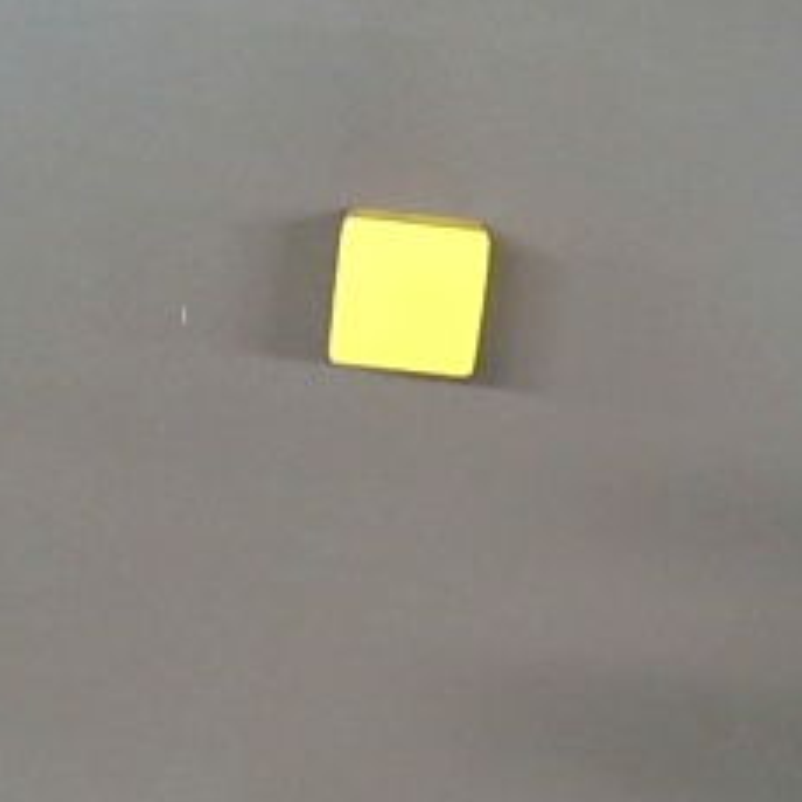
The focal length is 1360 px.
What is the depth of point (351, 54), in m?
0.485
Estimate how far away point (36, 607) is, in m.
0.542
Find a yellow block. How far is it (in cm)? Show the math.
Pixel: (411, 267)
Endpoints: (401, 368), (418, 215)
Apparent span = sqrt((418 - 401)^2 + (368 - 215)^2) = 154 px
Actual span: about 5.2 cm
Depth = focal length * actual span / apparent span = 1360 * 5.2 / 154 = 45.9 cm
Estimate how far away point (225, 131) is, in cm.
49.3
